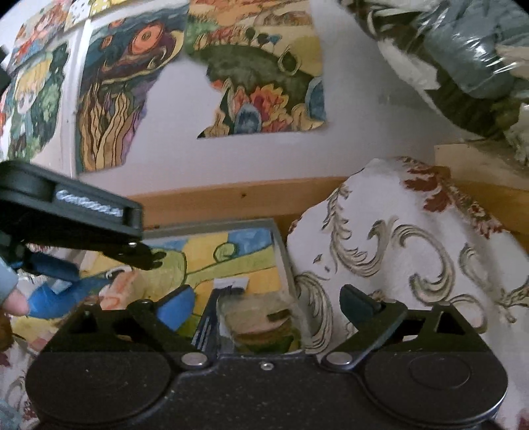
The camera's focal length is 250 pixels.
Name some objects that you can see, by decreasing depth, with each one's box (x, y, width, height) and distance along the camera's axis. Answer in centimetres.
colorful paper drawing: [185, 0, 141, 137], 38.7 cm
colorful paper drawing: [76, 5, 112, 167], 36.2 cm
colorful paper drawing: [142, 228, 139, 110], 34.5 cm
colorful painting: [13, 228, 269, 123], 34.5 cm
clear plastic bag: [217, 291, 93, 63], 17.0 cm

